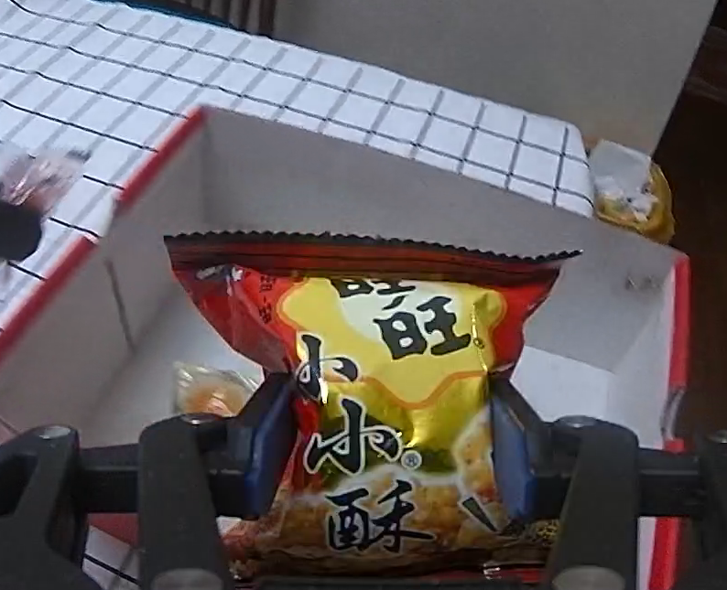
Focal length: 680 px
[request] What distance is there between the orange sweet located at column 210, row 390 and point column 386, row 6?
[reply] roughly 43.9 inches
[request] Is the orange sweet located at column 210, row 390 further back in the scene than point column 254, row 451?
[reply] yes
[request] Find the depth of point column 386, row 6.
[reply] roughly 49.5 inches
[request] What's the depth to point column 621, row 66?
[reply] roughly 47.8 inches
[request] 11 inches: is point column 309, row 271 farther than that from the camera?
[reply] no
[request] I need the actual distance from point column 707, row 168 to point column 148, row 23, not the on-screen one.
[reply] roughly 70.5 inches
